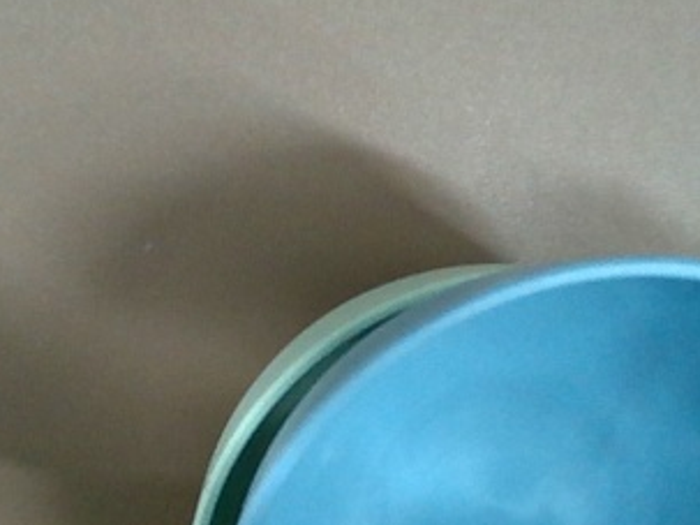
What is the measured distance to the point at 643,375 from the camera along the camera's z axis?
0.605 ft

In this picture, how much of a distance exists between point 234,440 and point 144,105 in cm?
8.0

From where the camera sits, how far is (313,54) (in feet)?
0.700

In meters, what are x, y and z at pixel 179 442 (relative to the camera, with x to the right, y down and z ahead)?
(-0.045, 0.047, 0.228)

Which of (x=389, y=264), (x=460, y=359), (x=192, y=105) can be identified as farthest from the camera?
(x=389, y=264)

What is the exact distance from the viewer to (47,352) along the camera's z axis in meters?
0.214

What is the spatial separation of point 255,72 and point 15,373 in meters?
0.093

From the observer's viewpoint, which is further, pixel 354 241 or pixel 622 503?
pixel 354 241

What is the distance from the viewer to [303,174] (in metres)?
0.219

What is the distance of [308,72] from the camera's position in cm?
21.4

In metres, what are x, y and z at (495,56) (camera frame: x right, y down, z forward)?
(0.035, -0.049, 0.224)

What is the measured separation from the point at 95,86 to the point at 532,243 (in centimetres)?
11.6

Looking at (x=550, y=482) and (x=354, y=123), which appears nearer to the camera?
(x=550, y=482)

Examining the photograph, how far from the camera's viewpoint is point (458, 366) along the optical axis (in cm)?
18.2

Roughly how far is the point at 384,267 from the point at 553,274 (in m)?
0.089

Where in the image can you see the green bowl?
[287,387]

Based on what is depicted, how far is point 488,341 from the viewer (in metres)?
0.180

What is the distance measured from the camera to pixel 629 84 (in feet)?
0.766
